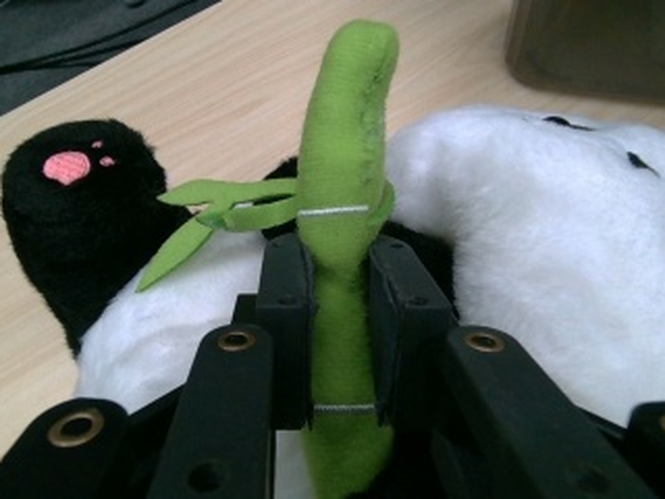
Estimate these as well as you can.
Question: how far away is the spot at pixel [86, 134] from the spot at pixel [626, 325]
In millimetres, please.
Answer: 122 millimetres.

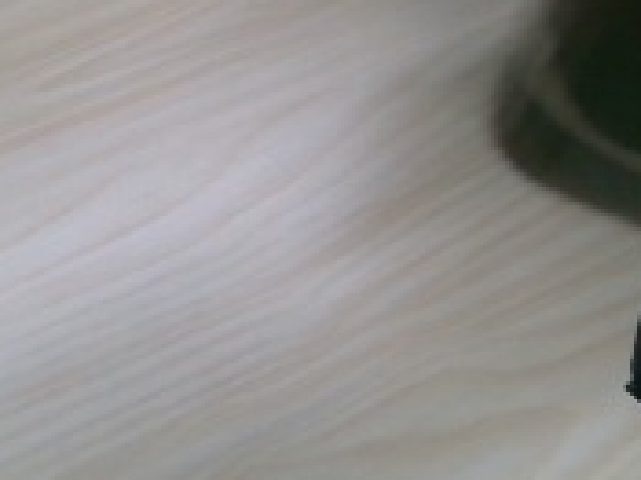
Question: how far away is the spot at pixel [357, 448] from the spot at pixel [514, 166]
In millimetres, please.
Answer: 122 millimetres.

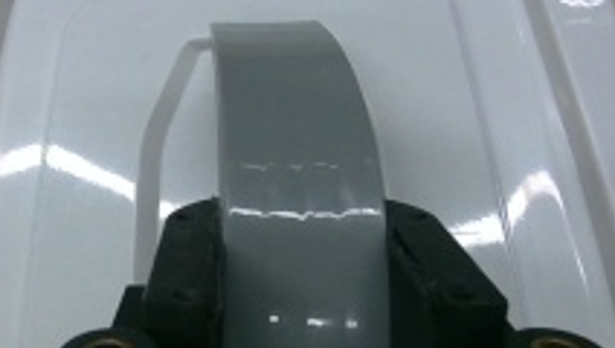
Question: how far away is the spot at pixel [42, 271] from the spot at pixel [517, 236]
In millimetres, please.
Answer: 110 millimetres.

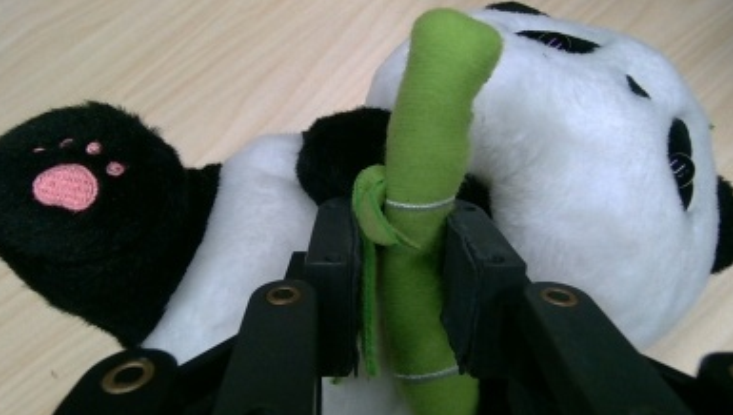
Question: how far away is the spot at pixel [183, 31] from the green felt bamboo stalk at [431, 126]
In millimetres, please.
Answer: 250 millimetres.

